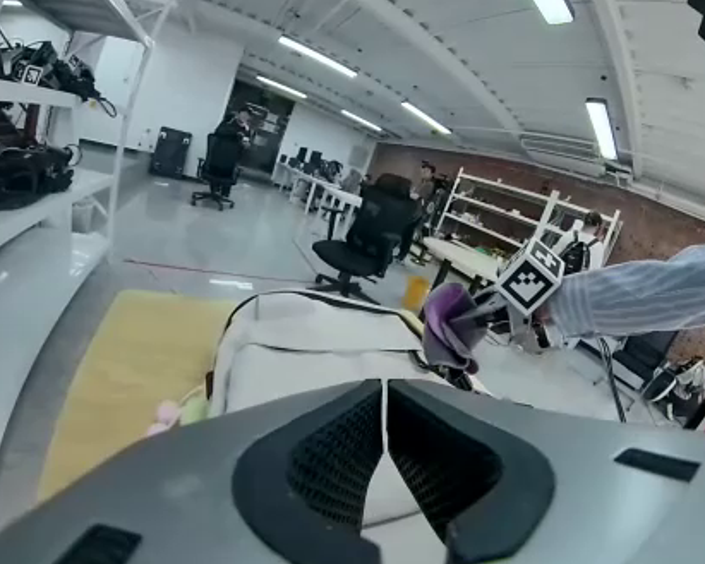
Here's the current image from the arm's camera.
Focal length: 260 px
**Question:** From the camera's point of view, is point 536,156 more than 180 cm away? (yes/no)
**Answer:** Yes.

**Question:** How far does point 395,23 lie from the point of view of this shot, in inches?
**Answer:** 74.1

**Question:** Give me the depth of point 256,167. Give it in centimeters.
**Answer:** 502.1

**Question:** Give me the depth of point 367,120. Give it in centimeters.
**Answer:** 475.9

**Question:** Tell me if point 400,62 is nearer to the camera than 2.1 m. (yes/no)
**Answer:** No.

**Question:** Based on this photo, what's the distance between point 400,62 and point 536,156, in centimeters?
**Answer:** 271.8

